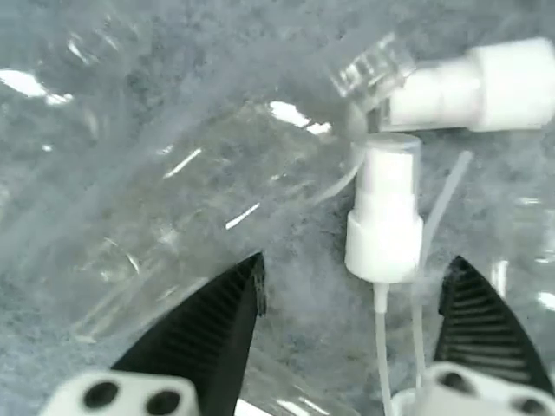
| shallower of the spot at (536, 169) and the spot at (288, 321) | the spot at (536, 169) |
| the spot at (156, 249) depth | 148 millimetres |
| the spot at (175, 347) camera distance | 92 millimetres |
